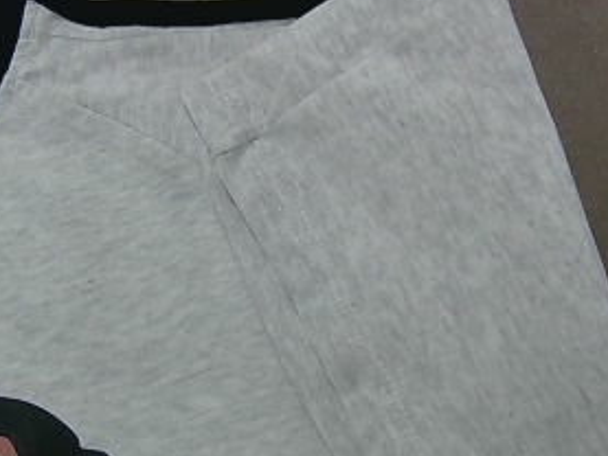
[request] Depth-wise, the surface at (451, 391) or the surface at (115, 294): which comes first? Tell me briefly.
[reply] The surface at (451, 391) is closest.
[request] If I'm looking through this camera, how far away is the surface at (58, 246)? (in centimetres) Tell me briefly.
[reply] About 39.4cm.
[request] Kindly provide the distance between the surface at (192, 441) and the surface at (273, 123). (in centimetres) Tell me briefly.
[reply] Looks like 12.0cm.
